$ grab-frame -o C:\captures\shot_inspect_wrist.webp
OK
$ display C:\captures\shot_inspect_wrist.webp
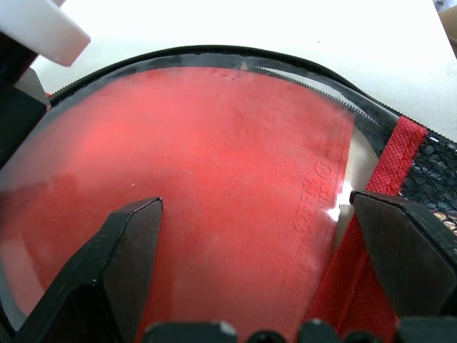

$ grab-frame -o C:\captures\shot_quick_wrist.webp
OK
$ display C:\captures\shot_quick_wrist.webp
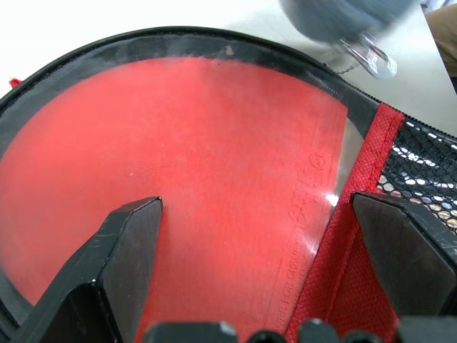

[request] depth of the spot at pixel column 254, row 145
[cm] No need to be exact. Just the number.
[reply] 12
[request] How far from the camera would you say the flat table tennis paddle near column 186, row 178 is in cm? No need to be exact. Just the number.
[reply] 11
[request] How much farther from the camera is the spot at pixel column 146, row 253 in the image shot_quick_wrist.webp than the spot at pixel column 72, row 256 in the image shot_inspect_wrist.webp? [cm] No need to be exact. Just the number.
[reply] 2
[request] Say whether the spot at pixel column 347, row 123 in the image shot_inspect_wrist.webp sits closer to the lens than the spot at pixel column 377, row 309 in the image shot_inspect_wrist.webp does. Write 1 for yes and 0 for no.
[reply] 0
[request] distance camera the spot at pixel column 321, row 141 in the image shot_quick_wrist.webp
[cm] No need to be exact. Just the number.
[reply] 12
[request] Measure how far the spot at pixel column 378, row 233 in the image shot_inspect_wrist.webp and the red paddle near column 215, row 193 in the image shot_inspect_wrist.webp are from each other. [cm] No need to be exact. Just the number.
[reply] 6
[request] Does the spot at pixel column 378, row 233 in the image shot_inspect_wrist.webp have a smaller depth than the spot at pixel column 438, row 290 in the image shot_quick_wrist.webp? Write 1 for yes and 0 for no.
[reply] 0
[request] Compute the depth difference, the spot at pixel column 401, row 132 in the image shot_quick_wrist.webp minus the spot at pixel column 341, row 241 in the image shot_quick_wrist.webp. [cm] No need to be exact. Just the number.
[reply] 3
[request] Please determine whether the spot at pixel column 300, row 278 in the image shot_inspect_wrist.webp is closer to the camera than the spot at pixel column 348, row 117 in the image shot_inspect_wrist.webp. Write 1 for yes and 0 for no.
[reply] 1
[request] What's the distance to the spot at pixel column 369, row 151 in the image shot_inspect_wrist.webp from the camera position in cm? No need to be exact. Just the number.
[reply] 12
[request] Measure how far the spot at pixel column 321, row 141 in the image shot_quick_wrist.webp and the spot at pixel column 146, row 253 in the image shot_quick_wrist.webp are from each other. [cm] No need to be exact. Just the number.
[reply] 8
